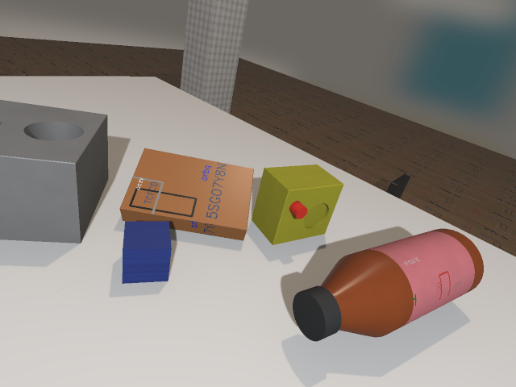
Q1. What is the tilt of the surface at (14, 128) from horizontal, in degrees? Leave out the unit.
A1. 0

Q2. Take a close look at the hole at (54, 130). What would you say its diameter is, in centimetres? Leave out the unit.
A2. 4

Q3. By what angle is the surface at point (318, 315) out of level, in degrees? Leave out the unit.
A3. 89

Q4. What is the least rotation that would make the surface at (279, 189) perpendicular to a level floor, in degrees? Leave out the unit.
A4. 0

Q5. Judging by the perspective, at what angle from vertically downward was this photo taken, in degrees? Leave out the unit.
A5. 61

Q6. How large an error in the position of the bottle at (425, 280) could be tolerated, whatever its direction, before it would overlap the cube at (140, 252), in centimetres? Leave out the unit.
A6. 9

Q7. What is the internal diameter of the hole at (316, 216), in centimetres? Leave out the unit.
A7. 3

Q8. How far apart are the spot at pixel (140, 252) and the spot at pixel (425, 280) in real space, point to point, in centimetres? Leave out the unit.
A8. 19

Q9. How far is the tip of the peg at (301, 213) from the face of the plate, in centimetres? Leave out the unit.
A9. 1

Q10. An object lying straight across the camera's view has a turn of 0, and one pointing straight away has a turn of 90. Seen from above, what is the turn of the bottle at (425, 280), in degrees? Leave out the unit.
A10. 31

